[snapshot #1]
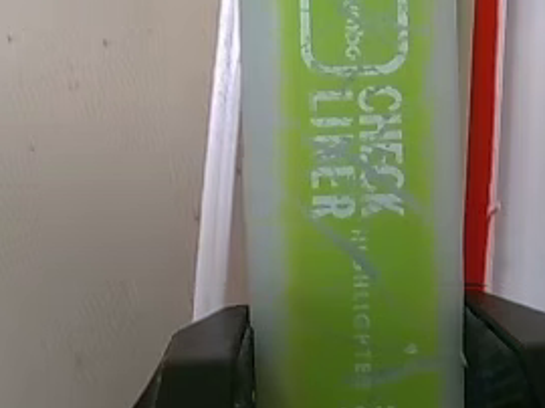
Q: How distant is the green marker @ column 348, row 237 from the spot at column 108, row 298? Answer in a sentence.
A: Going straight from the spot at column 108, row 298 to the green marker @ column 348, row 237 covers 5.5 centimeters.
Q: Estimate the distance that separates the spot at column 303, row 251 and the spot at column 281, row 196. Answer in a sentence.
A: From the spot at column 303, row 251 to the spot at column 281, row 196 it is 0.6 centimeters.
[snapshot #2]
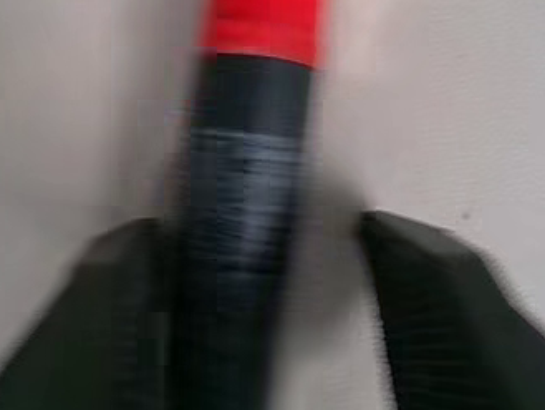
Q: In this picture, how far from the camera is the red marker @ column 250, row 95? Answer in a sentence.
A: The red marker @ column 250, row 95 lies at roughly 8.7 centimeters from the camera.
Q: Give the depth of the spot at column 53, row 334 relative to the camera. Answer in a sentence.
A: Seen from the camera, the spot at column 53, row 334 lies at a depth of 6.7 centimeters.
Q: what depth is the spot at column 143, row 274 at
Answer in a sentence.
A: The distance between the lens and the spot at column 143, row 274 is 7.6 centimeters.
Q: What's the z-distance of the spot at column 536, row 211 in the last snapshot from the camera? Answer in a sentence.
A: The spot at column 536, row 211 in the last snapshot lies at roughly 10.7 centimeters from the camera.
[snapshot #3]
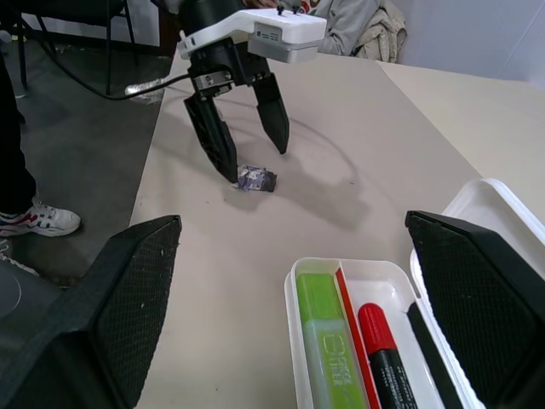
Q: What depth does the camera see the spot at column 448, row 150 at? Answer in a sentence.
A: The spot at column 448, row 150 sits 43.4 centimeters from the camera.
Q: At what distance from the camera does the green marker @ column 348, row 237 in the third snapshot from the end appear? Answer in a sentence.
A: The estimated depth of the green marker @ column 348, row 237 in the third snapshot from the end from the camera is 8.5 centimeters.
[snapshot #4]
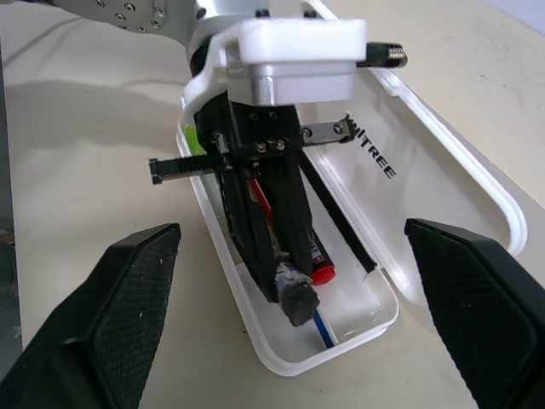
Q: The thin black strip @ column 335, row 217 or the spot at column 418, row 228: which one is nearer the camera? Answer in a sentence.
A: Between the spot at column 418, row 228 and the thin black strip @ column 335, row 217, the nearer to the camera turns out to be the spot at column 418, row 228.
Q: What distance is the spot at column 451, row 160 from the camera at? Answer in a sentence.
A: The spot at column 451, row 160 lies at roughly 16.7 centimeters from the camera.
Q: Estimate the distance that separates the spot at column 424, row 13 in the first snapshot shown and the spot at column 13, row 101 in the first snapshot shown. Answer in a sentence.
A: The actual distance between the spot at column 424, row 13 in the first snapshot shown and the spot at column 13, row 101 in the first snapshot shown is close to 7.4 centimeters.
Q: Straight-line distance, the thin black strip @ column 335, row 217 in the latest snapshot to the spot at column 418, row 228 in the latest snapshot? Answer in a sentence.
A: distance from the thin black strip @ column 335, row 217 in the latest snapshot to the spot at column 418, row 228 in the latest snapshot is roughly 13.2 centimeters
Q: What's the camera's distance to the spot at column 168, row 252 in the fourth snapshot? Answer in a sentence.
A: The distance between the lens and the spot at column 168, row 252 in the fourth snapshot is 9.3 centimeters.
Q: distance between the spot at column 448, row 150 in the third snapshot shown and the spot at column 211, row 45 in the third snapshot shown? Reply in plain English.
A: Straight-line distance, the spot at column 448, row 150 in the third snapshot shown to the spot at column 211, row 45 in the third snapshot shown: 33.9 centimeters.
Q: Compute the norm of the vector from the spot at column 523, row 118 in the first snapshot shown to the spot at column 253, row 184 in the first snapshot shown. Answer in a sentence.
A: The spot at column 523, row 118 in the first snapshot shown and the spot at column 253, row 184 in the first snapshot shown sit about 6.5 centimeters from each other.
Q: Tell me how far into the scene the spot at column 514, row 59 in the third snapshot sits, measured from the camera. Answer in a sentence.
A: Looking through the camera, the spot at column 514, row 59 in the third snapshot is about 79.3 centimeters away.
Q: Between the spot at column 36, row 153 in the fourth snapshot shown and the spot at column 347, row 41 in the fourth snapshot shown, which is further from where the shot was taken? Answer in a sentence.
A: From the camera's viewpoint, the farther of the spot at column 347, row 41 in the fourth snapshot shown and the spot at column 36, row 153 in the fourth snapshot shown is the spot at column 36, row 153 in the fourth snapshot shown.
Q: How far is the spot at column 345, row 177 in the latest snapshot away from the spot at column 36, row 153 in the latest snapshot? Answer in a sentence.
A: From the spot at column 345, row 177 in the latest snapshot to the spot at column 36, row 153 in the latest snapshot it is 22.8 centimeters.
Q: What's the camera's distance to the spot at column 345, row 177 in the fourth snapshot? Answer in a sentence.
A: Judging by eye, the spot at column 345, row 177 in the fourth snapshot is 25.5 centimeters from the camera.
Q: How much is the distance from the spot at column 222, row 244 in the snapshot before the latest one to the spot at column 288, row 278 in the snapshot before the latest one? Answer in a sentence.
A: The 3D distance between the spot at column 222, row 244 in the snapshot before the latest one and the spot at column 288, row 278 in the snapshot before the latest one comes to 6.1 centimeters.
